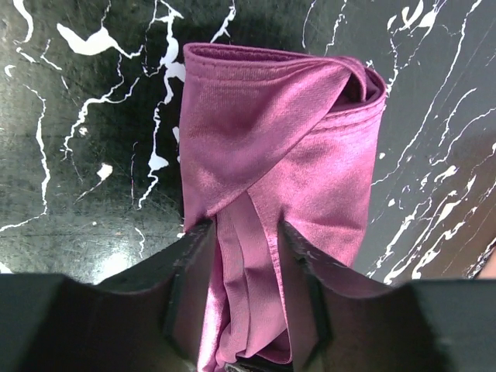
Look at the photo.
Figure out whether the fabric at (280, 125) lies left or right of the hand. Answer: right
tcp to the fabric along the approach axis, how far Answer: around 0.008m
